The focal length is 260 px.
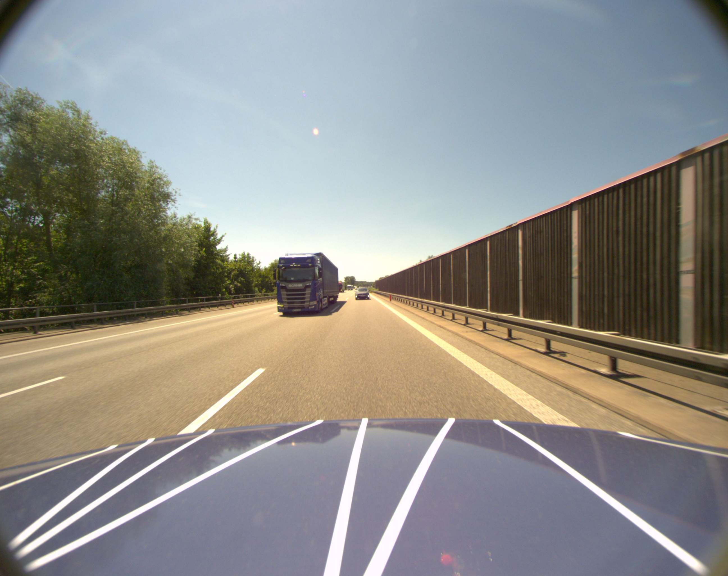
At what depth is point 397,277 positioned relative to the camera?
35088 mm

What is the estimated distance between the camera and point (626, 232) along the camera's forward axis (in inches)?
185

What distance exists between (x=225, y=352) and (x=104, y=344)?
5.53 meters

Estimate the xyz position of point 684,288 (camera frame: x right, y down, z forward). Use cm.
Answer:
(485, -4, 389)

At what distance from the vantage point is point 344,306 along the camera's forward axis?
21906 mm

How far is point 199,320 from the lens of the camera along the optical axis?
15.2 m

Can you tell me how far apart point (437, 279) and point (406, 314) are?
349 centimetres

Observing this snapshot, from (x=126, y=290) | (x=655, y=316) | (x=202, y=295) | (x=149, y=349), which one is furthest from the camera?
(x=202, y=295)

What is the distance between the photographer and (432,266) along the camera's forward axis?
17.4 metres

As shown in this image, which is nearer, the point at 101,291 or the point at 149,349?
the point at 149,349

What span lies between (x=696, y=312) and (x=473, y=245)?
760 cm

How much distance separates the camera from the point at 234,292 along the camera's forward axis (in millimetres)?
32566

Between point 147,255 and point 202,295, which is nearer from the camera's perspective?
point 147,255

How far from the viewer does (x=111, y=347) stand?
27.4 feet

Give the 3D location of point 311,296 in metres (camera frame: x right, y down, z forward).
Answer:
(-3.22, 0.31, 15.15)

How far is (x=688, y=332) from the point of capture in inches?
150

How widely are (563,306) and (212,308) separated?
2574 centimetres

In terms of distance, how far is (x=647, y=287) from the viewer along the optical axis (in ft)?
14.3

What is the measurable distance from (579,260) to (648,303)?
1.63 metres

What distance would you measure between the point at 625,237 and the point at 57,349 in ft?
51.2

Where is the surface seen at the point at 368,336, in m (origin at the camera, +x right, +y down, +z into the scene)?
(0.11, 1.52, 8.63)

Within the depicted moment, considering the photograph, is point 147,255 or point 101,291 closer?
point 101,291

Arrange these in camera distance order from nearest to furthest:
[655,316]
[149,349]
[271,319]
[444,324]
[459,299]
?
[655,316], [149,349], [444,324], [459,299], [271,319]
